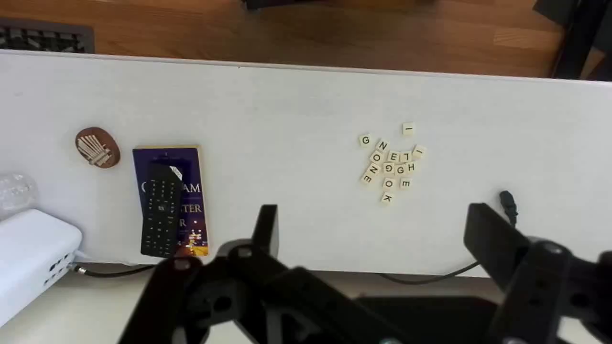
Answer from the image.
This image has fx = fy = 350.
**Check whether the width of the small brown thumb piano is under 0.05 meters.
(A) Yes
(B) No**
(B) No

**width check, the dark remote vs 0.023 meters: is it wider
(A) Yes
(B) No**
(A) Yes

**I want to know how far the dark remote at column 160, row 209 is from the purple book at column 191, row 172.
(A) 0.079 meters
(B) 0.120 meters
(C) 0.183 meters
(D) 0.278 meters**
(A) 0.079 meters

